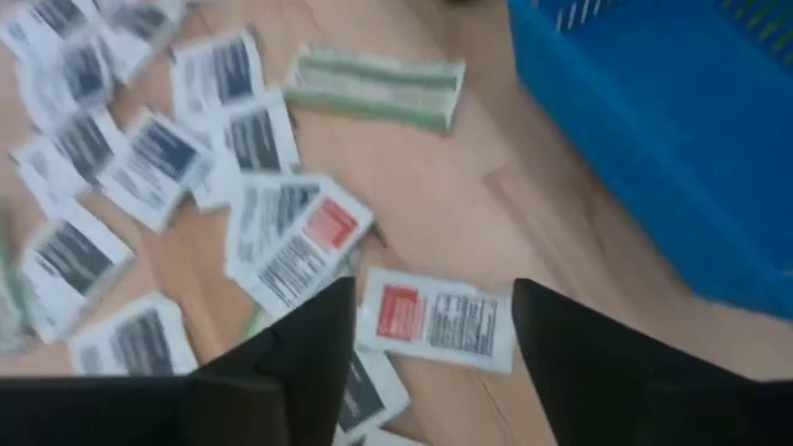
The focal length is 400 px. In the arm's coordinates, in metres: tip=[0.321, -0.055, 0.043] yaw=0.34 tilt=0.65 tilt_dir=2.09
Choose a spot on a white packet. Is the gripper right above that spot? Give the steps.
White packet: pixel (428, 317)
Where the gripper would land: (440, 309)
Offset right in the image ≈ -0.005 m
Offset up in the image ≈ -0.003 m
Image right, in the arm's axes = (cos(yaw), sin(yaw)) = (cos(0.34), sin(0.34)) = (0.943, 0.333)
Image up, in the arm's axes = (-sin(yaw), cos(yaw)) = (-0.333, 0.943)
Move = offset right × image right + offset up × image up = -0.005 × (0.943, 0.333) + (-0.003) × (-0.333, 0.943) = (-0.004, -0.004) m
New position = tip + move = (0.321, -0.055) + (-0.004, -0.004) = (0.317, -0.059) m
Distance to move = √((-0.004)² + (-0.004)²) = 0.006 m
Lined up (within 0.02 m)? 0.006 < 0.02, so yes
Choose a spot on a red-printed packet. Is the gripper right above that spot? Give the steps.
Red-printed packet: pixel (299, 262)
Where the gripper would land: (440, 309)
Offset right in the image ≈ -0.062 m
Offset up in the image ≈ 0.021 m
Image right, in the arm's axes = (cos(yaw), sin(yaw)) = (cos(0.34), sin(0.34)) = (0.943, 0.333)
Image up, in the arm's axes = (-sin(yaw), cos(yaw)) = (-0.333, 0.943)
Move = offset right × image right + offset up × image up = -0.062 × (0.943, 0.333) + 0.021 × (-0.333, 0.943) = (-0.065, -0.001) m
New position = tip + move = (0.321, -0.055) + (-0.065, -0.001) = (0.256, -0.056) m
Distance to move = √((-0.065)² + (-0.001)²) = 0.065 m
Lined up (within 0.02 m)? 0.065 ≥ 0.02, so no
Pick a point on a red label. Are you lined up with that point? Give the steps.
Red label: pixel (331, 227)
Where the gripper would land: (440, 309)
Offset right in the image ≈ -0.048 m
Offset up in the image ≈ 0.036 m
Image right, in the arm's axes = (cos(yaw), sin(yaw)) = (cos(0.34), sin(0.34)) = (0.943, 0.333)
Image up, in the arm's axes = (-sin(yaw), cos(yaw)) = (-0.333, 0.943)
Move = offset right × image right + offset up × image up = -0.048 × (0.943, 0.333) + 0.036 × (-0.333, 0.943) = (-0.057, 0.018) m
New position = tip + move = (0.321, -0.055) + (-0.057, 0.018) = (0.264, -0.037) m
Distance to move = √((-0.057)² + 0.018²) = 0.060 m
Lined up (within 0.02 m)? 0.060 ≥ 0.02, so no
